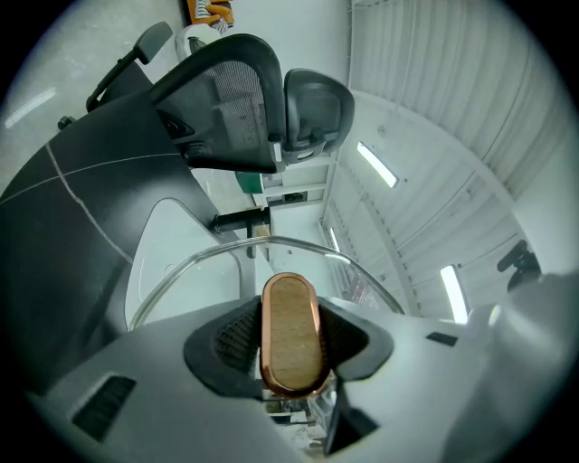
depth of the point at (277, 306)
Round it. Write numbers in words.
Nine centimetres
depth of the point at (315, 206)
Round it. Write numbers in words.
Four hundred seventy-three centimetres
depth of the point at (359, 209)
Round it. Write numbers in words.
Three hundred nine centimetres
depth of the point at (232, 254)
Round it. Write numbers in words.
Fifty-two centimetres
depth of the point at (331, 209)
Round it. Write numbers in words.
Four hundred fifty-five centimetres
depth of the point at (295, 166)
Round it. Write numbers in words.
Three hundred fifty-seven centimetres
